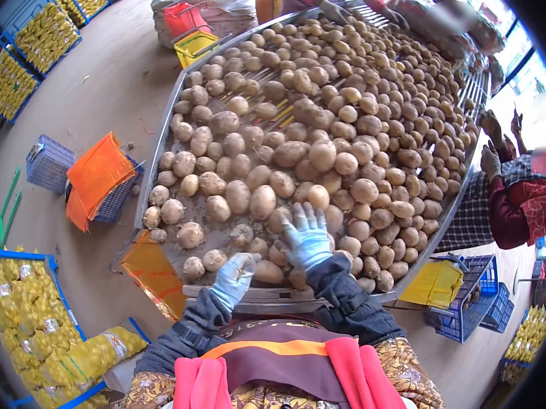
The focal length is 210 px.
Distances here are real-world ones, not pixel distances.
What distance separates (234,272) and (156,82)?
2157mm

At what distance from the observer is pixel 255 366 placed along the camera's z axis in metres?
0.182

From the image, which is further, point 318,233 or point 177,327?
point 318,233

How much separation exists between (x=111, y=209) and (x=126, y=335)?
0.886 m

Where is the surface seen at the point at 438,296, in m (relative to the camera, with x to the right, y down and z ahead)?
(0.709, 0.382, 0.608)

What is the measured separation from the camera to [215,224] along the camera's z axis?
556mm

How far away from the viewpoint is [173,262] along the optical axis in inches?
20.59

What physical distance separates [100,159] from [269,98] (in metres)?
1.186

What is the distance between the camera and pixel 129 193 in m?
1.280

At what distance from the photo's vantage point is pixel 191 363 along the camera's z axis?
0.173 metres

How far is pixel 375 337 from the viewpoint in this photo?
0.276 meters

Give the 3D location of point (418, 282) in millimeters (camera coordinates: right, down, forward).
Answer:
(698, 366, 764)

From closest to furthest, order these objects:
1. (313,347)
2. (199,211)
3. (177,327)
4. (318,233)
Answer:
(313,347), (177,327), (318,233), (199,211)

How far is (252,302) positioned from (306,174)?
34.4 centimetres

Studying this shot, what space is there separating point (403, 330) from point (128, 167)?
56.67 inches

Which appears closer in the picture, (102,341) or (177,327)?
(177,327)

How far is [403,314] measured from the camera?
1.275m

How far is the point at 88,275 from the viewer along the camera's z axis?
121.7 centimetres

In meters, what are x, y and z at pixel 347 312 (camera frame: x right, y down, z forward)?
(0.145, 0.204, 0.341)

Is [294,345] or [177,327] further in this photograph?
[177,327]

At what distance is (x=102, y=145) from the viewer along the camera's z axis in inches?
40.67

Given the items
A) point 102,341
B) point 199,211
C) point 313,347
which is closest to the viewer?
point 313,347

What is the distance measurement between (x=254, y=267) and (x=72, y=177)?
1532 millimetres
